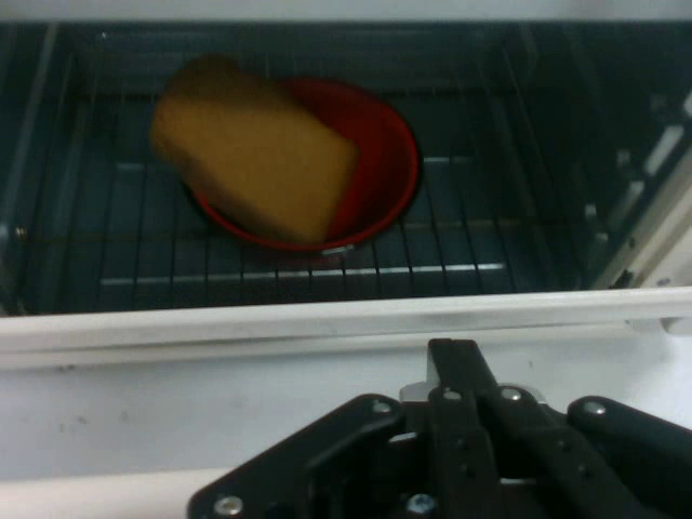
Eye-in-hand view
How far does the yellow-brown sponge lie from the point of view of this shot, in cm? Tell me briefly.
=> Looks like 41.9 centimetres.
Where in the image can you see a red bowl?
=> (380, 151)
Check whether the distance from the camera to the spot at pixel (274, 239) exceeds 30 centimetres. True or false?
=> True
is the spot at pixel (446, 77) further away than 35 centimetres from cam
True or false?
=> True
